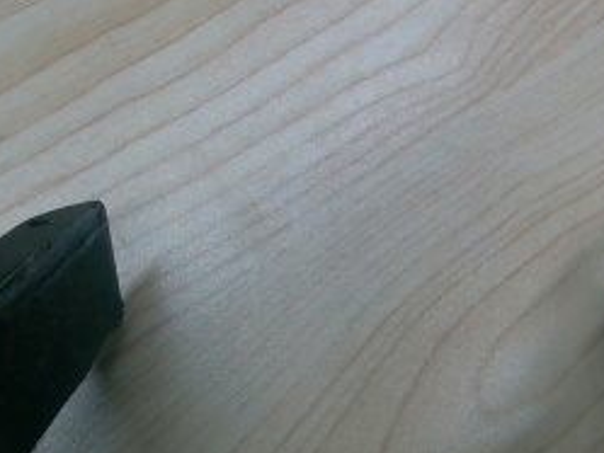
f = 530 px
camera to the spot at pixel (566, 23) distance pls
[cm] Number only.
12.2

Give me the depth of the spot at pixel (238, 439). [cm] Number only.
8.9

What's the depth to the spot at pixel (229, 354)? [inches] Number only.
3.7

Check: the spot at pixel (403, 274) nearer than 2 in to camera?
no

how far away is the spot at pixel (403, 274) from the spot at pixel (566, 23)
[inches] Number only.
3.0

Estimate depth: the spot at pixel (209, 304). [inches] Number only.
3.9

